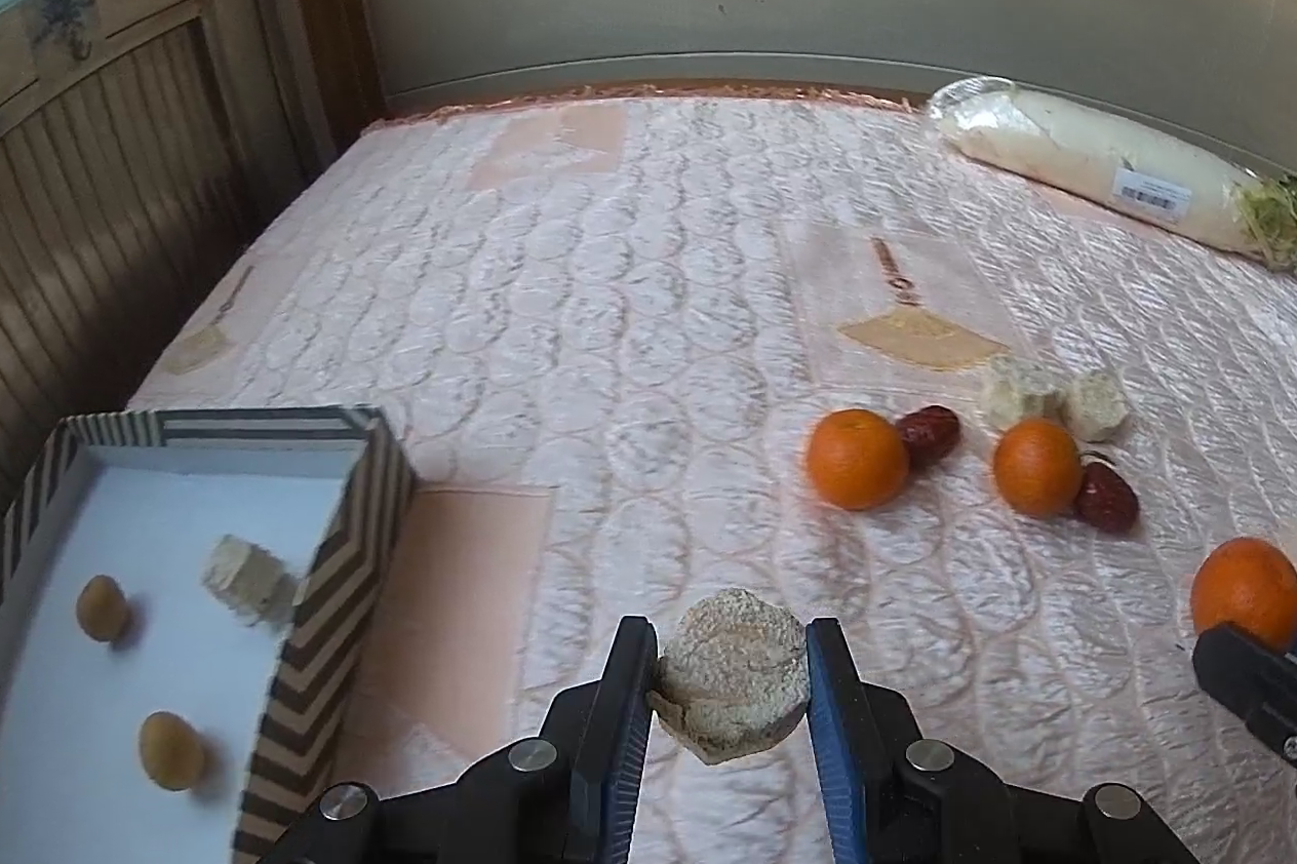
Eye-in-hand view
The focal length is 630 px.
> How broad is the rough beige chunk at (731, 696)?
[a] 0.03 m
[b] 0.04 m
[a]
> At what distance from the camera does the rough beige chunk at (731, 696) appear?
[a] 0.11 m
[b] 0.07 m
[a]
